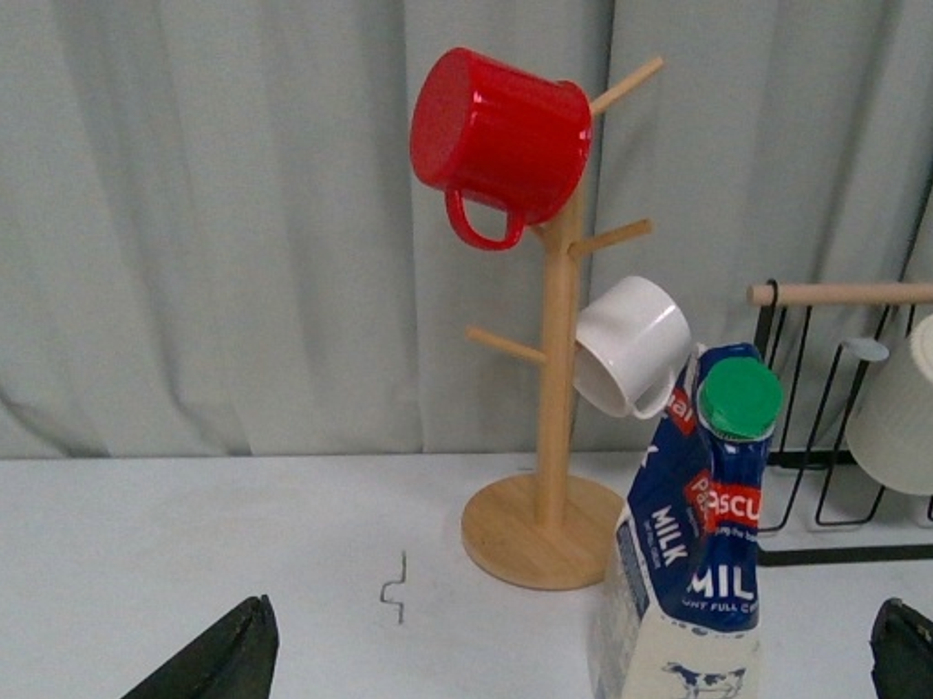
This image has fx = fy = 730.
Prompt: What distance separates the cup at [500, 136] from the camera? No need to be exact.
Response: The cup at [500, 136] appears at a camera distance of 333 millimeters.

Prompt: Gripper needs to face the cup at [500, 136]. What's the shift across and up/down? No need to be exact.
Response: Aligning the claw with the cup at [500, 136] in the tool frame takes 5 millimeters left and 27 millimeters up.

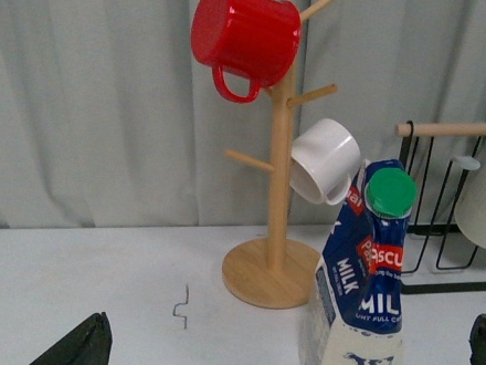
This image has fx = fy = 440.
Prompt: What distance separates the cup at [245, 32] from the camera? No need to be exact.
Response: The cup at [245, 32] appears at a camera distance of 333 millimeters.

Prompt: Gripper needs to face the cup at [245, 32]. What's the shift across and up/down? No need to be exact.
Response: Aligning the claw with the cup at [245, 32] in the tool frame takes 5 millimeters left and 29 millimeters up.

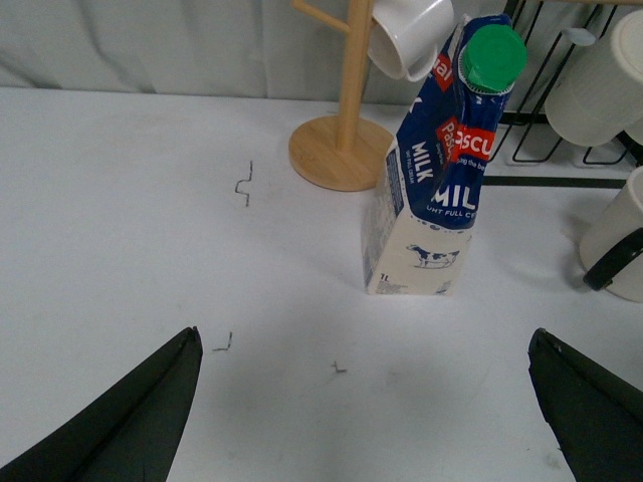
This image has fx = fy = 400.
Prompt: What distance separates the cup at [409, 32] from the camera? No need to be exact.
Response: The cup at [409, 32] appears at a camera distance of 342 millimeters.

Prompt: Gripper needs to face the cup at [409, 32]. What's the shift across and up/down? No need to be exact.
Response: Aligning the claw with the cup at [409, 32] in the tool frame takes 67 millimeters right and 58 millimeters up.

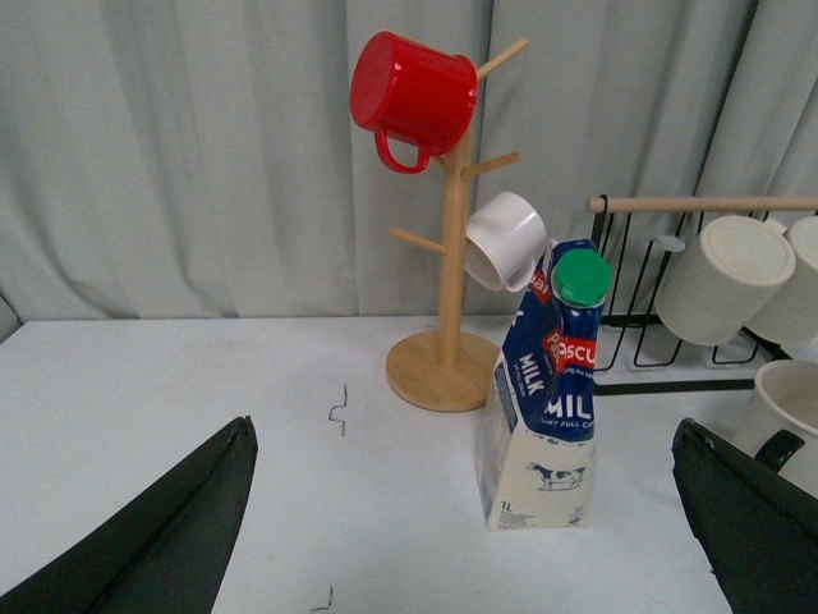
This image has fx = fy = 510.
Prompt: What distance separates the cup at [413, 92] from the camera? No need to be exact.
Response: The cup at [413, 92] appears at a camera distance of 332 millimeters.

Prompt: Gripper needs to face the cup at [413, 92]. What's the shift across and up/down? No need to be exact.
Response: Aligning the claw with the cup at [413, 92] in the tool frame takes 5 millimeters left and 29 millimeters up.

